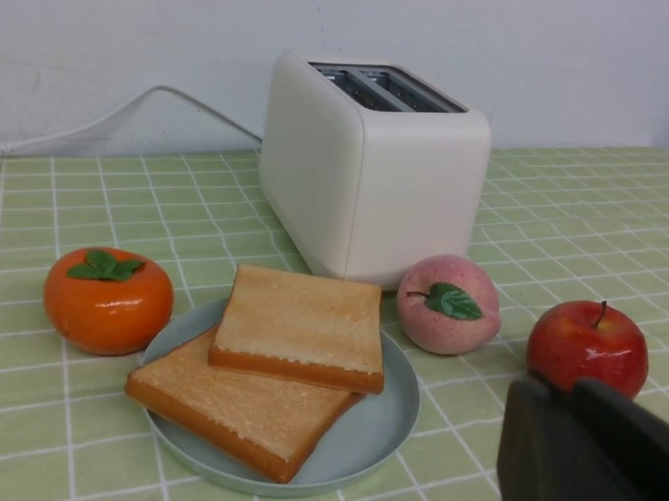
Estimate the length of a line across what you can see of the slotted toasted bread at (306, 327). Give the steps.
Real size ≈ 10.8 cm
Edges: (223, 312), (380, 341)
Size in pixels = √((380 − 223)² + (341 − 312)²) = 160 px
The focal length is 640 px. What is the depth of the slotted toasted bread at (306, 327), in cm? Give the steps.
Distance from the camera = focal length × real size / size in pixels = 640 × 10.8 / 160 = 43.2 cm
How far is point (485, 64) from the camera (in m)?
0.883
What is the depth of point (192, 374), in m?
0.390
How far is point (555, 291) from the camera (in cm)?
63.1
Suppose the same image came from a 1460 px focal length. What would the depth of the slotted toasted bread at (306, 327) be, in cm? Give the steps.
Distance from the camera = focal length × real size / size in pixels = 1460 × 10.8 / 160 = 98.6 cm
